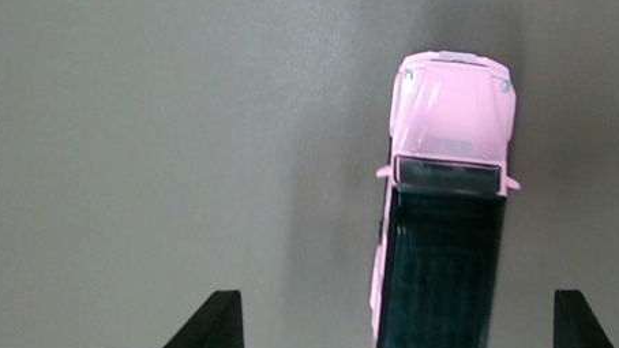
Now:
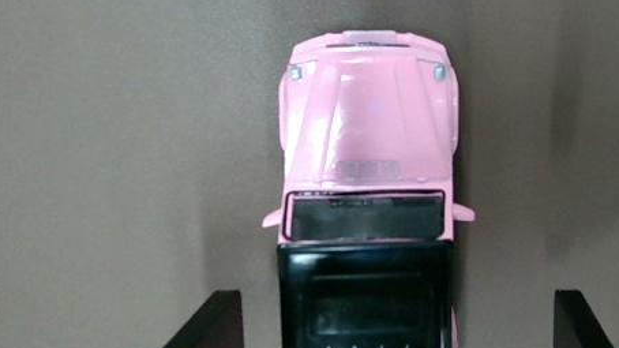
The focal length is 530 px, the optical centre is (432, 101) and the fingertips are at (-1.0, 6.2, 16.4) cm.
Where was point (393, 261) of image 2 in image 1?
[466, 206]
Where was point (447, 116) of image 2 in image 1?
[507, 117]
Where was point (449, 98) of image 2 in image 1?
[509, 105]
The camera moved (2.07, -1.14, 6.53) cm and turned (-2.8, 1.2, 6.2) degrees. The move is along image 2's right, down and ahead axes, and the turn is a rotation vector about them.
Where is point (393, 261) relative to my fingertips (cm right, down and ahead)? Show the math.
Same point in image 1: (466, 206)
Lens distortion: small
Without the rotation = (466, 206) rotated by (2.8, -1.2, -6.2) degrees = (464, 176)
Shift in y = 176 − 261 = -85 px
Pixels from centre = 176 − 101 = 75 px
Depth = (focal length × move down − pixels from centre × move ahead) ÷ shift = (530 × (-1.14) − 75 × 6.53) ÷ (-85) = (-604.2 − 489.75) ÷ (-85) = -1093.95 ÷ (-85) = 12.9 cm
Right of the camera = (x − centre x) × depth ÷ focal length = (393 − 432) × 12.9 ÷ 530 = -0.9 cm
Down from the camera = (y − centre y) × depth ÷ focal length = (261 − 101) × 12.9 ÷ 530 = 3.9 cm
Offset = (right, down, depth) − fingertips = (-0.9, 3.9, 12.9) − (-1.0, 6.2, 16.4) = (0.1, -2.3, -3.5) cm
Between the fingers? no
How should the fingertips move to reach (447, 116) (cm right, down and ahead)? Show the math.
Same point in image 1: (507, 117)
Lens distortion: small
Without the rotation = (507, 117) rotated by (2.8, -1.2, -6.2) degrees = (496, 84)
Shift in x = 496 − 447 = 49 px
Pixels from centre = 496 − 432 = 64 px
Depth = (focal length × move right − pixels from centre × move ahead) ÷ shift = (530 × 2.07 − 64 × 6.53) ÷ 49 = (1097.1 − 417.92) ÷ 49 = 679.18 ÷ 49 = 13.9 cm
Right of the camera = (x − centre x) × depth ÷ focal length = (447 − 432) × 13.9 ÷ 530 = 0.4 cm
Down from the camera = (y − centre y) × depth ÷ focal length = (116 − 101) × 13.9 ÷ 530 = 0.4 cm
Offset = (right, down, depth) − fingertips = (0.4, 0.4, 13.9) − (-1.0, 6.2, 16.4) = (1.4, -5.8, -2.5) cm
Between the fingers? no
